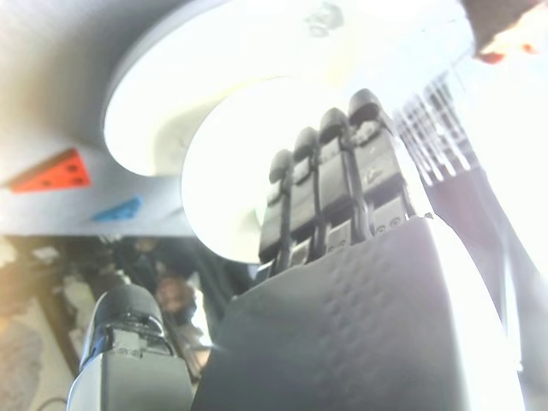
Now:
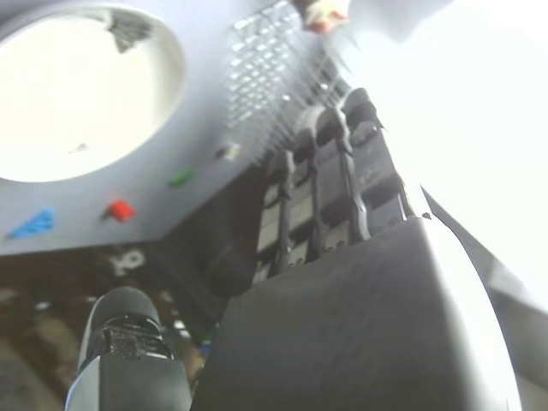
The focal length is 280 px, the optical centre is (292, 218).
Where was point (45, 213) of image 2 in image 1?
[133, 203]
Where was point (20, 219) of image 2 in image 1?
[108, 205]
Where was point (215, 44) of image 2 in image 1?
[362, 57]
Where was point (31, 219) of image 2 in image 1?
[117, 206]
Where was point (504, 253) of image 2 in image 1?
out of view
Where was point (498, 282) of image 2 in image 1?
out of view
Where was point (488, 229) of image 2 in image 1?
out of view
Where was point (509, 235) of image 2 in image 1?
out of view
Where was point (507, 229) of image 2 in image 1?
out of view
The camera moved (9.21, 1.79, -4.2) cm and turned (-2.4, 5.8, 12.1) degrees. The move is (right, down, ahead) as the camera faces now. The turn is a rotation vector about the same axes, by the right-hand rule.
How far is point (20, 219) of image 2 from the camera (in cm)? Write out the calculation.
In image 1: (108, 205)
Lens distortion: too large to triangulate
Depth ≈ 32.5 cm
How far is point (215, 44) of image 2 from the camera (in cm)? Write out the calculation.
In image 1: (362, 57)
Lens distortion: small
With the camera's turn undone = (362, 57) rotated by (2.4, -5.8, -12.1) degrees = (298, 35)
Disparity in x = 298 − 215 = 83 px
Pixels from centre = 298 − 292 = 6 px
Depth = (focal length × move right − pixels from centre × move ahead) / disparity = (280 × 9.21 − 6 × (-4.2)) / 83 = (2578.8 − (-25.2)) / 83 = 2604 / 83 = 31.4 cm
